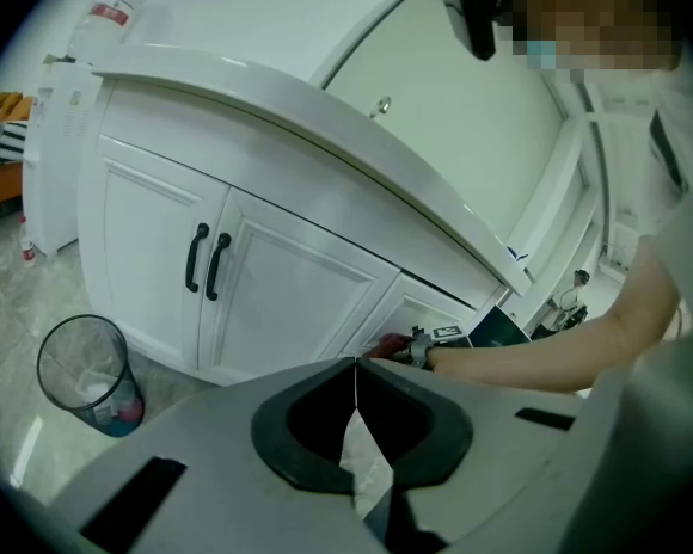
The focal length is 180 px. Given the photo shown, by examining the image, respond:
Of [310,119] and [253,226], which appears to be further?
[253,226]

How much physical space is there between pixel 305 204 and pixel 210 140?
14.9 cm

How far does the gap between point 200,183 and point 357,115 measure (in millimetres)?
209

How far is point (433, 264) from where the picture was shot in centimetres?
30.2

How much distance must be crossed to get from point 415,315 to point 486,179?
0.99 m

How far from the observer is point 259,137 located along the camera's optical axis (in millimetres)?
171

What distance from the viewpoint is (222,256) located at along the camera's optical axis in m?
0.23

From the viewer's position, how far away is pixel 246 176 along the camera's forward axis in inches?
7.49

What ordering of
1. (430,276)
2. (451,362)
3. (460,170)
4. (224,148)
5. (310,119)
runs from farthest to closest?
(460,170)
(430,276)
(451,362)
(224,148)
(310,119)

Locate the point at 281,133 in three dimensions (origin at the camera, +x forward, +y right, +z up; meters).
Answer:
(0.173, -0.078, 0.170)

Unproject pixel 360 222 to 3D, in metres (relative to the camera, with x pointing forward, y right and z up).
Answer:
(0.245, 0.019, 0.076)

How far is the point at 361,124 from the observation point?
0.15 meters

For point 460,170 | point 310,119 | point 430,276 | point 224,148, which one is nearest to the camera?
point 310,119

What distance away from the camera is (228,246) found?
9.03 inches

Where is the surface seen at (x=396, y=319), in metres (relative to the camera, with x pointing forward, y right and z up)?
(0.355, 0.101, -0.087)

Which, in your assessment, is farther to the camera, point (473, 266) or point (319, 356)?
point (319, 356)

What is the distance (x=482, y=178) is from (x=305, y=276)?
109.3 cm

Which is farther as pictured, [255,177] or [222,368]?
[222,368]

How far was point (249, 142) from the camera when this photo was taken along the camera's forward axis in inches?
6.73

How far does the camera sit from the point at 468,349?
25.3 centimetres

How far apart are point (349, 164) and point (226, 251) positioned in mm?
208

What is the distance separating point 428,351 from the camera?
28.8 centimetres

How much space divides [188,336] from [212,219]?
0.862 feet
